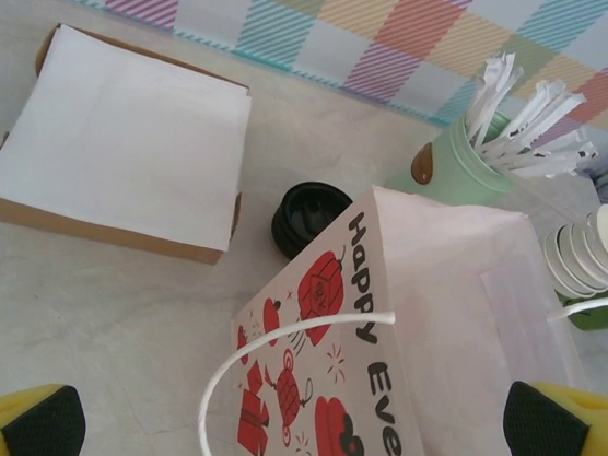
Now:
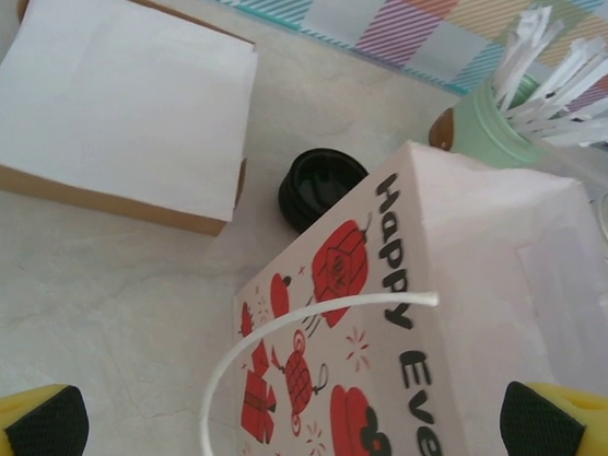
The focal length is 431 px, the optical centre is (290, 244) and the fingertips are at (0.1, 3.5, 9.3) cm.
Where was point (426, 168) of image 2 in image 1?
[388, 207]
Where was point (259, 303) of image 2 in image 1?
[253, 326]
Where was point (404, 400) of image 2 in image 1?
[372, 405]
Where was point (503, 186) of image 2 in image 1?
[458, 222]
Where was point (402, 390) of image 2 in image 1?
[371, 397]
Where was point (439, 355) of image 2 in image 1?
[396, 365]
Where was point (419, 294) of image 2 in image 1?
[380, 314]
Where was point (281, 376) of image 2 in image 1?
[273, 392]
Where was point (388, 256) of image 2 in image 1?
[358, 282]
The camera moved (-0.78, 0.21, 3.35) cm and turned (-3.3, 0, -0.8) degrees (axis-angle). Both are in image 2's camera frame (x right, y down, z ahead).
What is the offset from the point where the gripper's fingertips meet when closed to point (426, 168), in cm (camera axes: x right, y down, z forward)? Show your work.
Same point in image 1: (388, 207)
Lens distortion: small
Without the rotation = (388, 207) rotated by (3.3, 0, 0.8) degrees = (389, 183)
Parallax in x = 389 - 426 = -37 px
Pixels from centre = 389 - 290 = 99 px
Depth = (focal length * move right - pixels from centre * move ahead) / parallax = (431 * (-0.78) - 99 * 3.35) / (-37) = (-336.18 - 331.65) / (-37) = -667.83 / (-37) = 18.0 cm
Right of the camera = (x - centre x) * depth / focal length = (426 - 290) * 18.0 / 431 = 5.7 cm
Down from the camera = (y - centre y) * depth / focal length = (168 - 244) * 18.0 / 431 = -3.2 cm
Offset = (right, down, depth) - fingertips = (5.7, -3.2, 18.0) - (0.1, 3.5, 9.3) = (5.6, -6.7, 8.7) cm
Would closing now pinch that exact spot? no
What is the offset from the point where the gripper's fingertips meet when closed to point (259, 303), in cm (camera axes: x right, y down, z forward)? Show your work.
Same point in image 1: (253, 326)
Lens distortion: small
Without the rotation = (253, 326) rotated by (3.3, 0, 0.8) degrees = (252, 300)
Parallax in x = 252 - 259 = -7 px, too small to triangulate
Estimated depth ~ 33.9 cm
Right of the camera = (x - centre x) * depth / focal length = (259 - 290) * 33.9 / 431 = -2.4 cm
Down from the camera = (y - centre y) * depth / focal length = (303 - 244) * 33.9 / 431 = 4.6 cm
Offset = (right, down, depth) - fingertips = (-2.4, 4.6, 33.9) - (0.1, 3.5, 9.3) = (-2.5, 1.1, 24.6) cm
Would closing now pinch that exact spot? no
